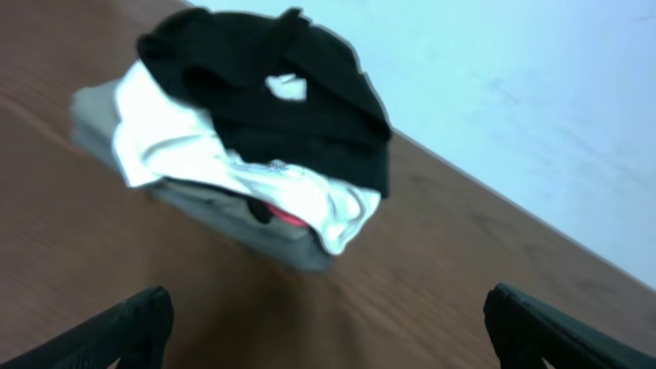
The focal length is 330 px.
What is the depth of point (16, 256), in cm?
23.2
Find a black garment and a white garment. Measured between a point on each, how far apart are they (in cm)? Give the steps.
Black garment: at (210, 54), depth: about 23.2 cm
White garment: at (167, 145), depth: about 24.3 cm
Offset in the image plane: about 7.1 cm
Depth offset = 24.3 - 23.2 = 1.1 cm
Straight-line distance = sqrt(offset in the image plane^2 + depth offset^2) = sqrt(7.1^2 + 1.1^2) = 7.2 cm
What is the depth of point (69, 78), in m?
0.35
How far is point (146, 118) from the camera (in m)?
0.24
